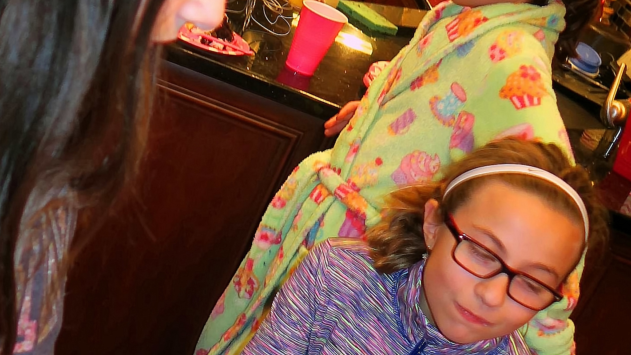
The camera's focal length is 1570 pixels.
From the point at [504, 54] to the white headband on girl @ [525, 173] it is 1.3ft.
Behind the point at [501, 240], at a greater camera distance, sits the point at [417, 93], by 1.6ft.
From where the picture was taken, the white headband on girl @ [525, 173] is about 5.0ft away.
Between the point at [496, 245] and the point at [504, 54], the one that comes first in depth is the point at [496, 245].
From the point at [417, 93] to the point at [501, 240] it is 1.7ft.
